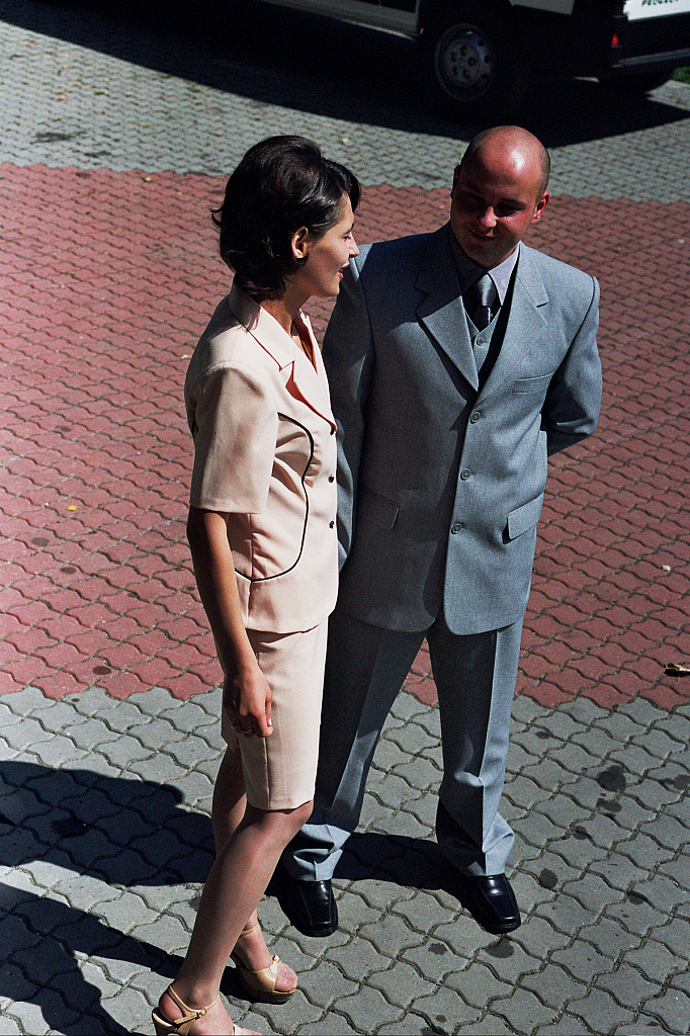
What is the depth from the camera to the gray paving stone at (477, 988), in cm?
319.7
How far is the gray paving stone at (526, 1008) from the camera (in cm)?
313.1
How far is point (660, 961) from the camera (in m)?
3.307
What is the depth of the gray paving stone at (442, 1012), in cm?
311.5
